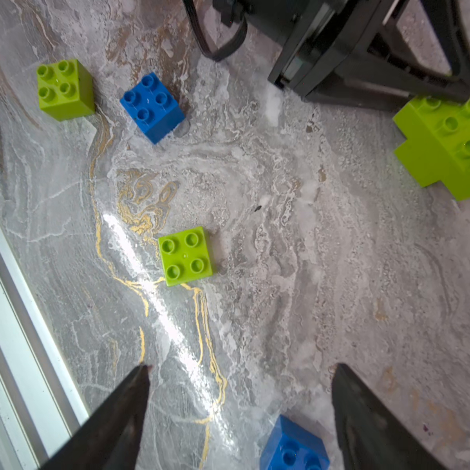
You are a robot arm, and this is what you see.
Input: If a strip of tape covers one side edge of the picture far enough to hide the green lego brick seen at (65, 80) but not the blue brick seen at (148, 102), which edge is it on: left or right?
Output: left
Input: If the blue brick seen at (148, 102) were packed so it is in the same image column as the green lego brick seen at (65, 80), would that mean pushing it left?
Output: yes
